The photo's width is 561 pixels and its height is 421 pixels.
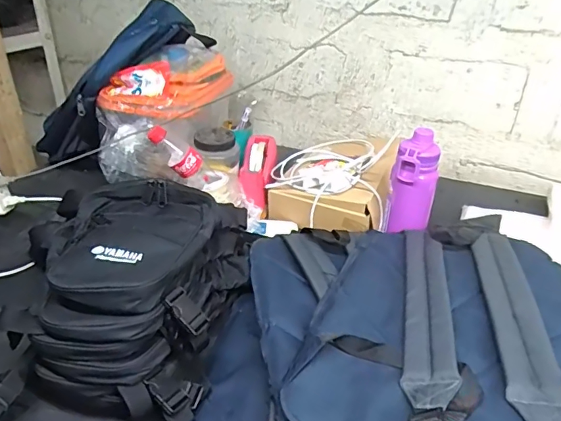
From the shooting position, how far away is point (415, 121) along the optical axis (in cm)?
114.2

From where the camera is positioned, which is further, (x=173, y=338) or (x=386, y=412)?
(x=173, y=338)

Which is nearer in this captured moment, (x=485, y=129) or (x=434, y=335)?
(x=434, y=335)

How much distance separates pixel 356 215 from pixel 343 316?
30.3cm

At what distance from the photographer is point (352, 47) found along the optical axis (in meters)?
1.133

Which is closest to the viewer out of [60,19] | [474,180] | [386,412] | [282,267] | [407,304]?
[386,412]

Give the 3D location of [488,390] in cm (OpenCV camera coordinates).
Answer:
(20.3, 17.6, 45.2)

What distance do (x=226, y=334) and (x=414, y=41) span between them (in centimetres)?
80.1

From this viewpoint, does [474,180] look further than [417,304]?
Yes

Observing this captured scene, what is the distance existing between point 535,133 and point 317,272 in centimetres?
68.8

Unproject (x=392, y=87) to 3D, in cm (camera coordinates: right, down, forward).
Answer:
(27.7, -30.3, 114.0)

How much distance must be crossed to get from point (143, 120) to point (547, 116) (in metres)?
0.867

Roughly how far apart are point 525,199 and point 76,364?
0.956m

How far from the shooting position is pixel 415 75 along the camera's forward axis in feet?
3.629

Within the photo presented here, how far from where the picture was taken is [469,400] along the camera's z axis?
440 mm

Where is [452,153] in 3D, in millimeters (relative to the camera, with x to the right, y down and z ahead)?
(426, -141, 1143)

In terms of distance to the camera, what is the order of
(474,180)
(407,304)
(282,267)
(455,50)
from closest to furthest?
(407,304)
(282,267)
(455,50)
(474,180)

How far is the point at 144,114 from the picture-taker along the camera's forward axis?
89.9 centimetres

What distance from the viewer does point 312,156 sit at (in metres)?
1.031

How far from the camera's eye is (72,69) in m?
1.574

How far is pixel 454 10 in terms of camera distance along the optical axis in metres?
1.009

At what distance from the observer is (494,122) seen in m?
1.070

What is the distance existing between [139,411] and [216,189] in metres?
0.433
